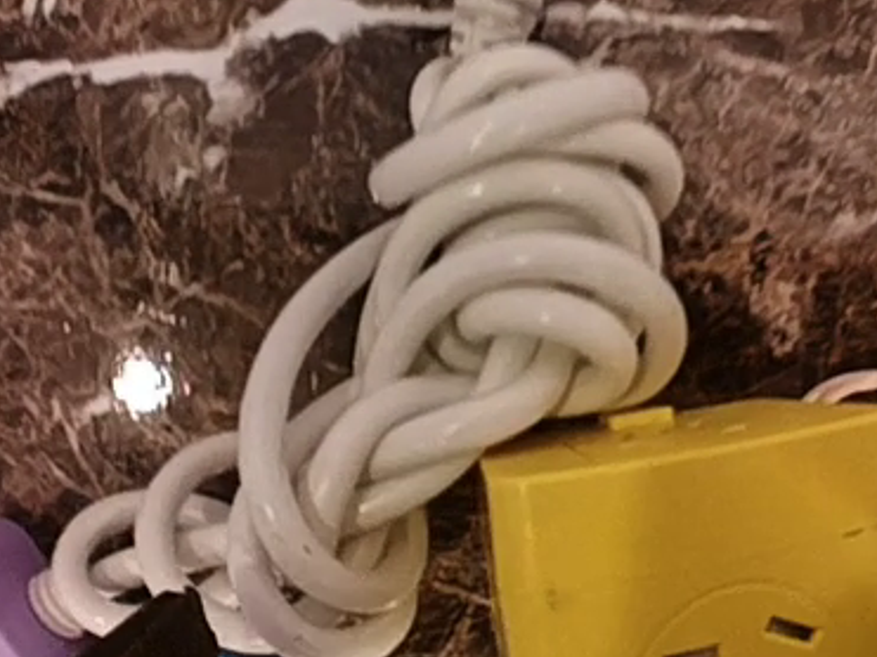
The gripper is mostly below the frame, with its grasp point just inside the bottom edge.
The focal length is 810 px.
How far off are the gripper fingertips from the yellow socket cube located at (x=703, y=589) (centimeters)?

2.1 centimeters

